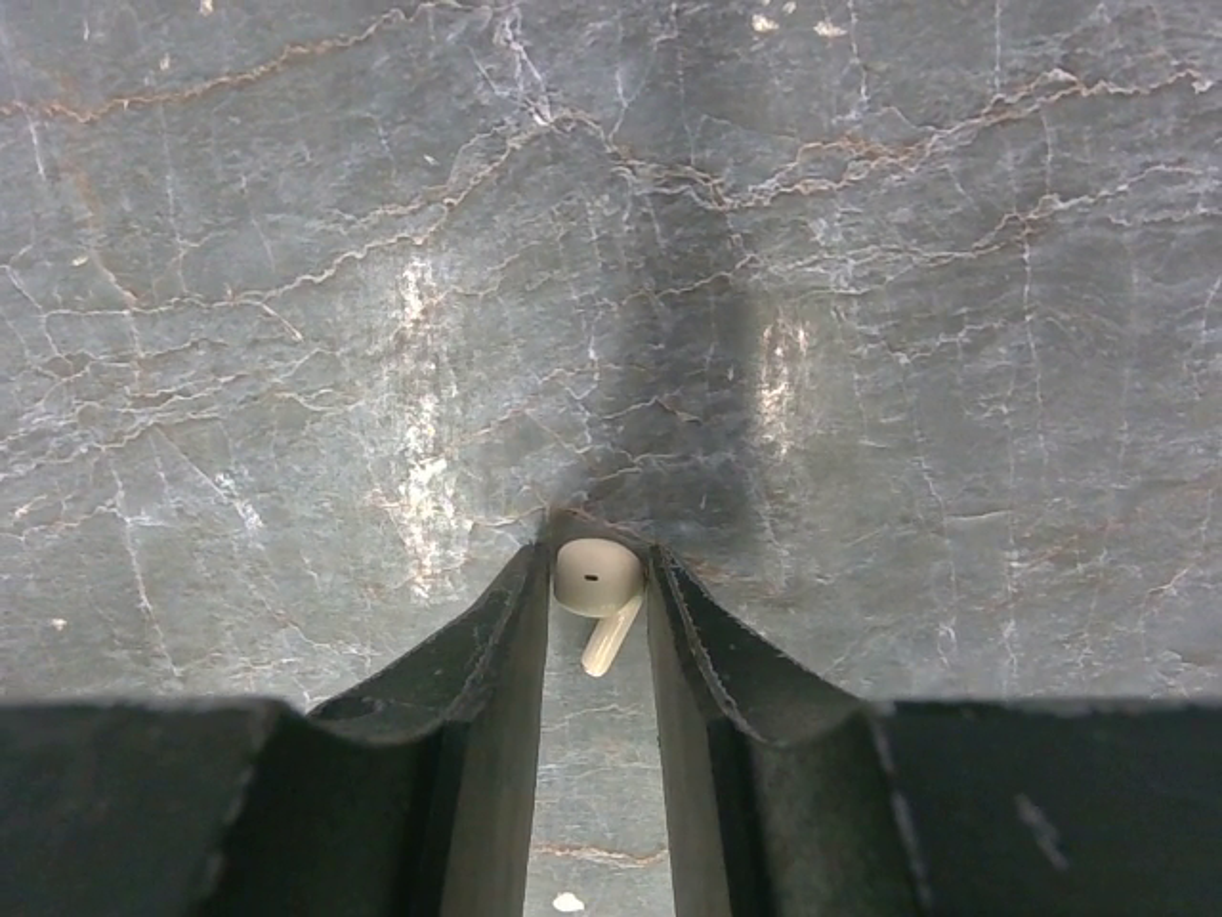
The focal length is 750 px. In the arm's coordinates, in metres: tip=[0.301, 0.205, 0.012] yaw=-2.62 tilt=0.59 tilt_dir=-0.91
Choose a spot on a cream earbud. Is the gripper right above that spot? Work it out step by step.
Cream earbud: pixel (600, 577)
Going straight down, the gripper lands at: (598, 564)
Offset right in the picture ≈ 0.001 m
Offset up in the picture ≈ -0.003 m
Picture right, in the arm's axes = (cos(yaw), sin(yaw)) = (cos(-2.62), sin(-2.62)) = (-0.867, -0.498)
Picture up, in the arm's axes = (-sin(yaw), cos(yaw)) = (0.498, -0.867)
Move = offset right × picture right + offset up × picture up = 0.001 × (-0.867, -0.498) + (-0.003) × (0.498, -0.867) = (-0.002, 0.002) m
Target = tip + move = (0.301, 0.205) + (-0.002, 0.002) = (0.299, 0.207) m
Length of the move = √((-0.002)² + 0.002²) = 0.003 m
Lined up (within 0.02 m)? 0.003 < 0.02, so yes
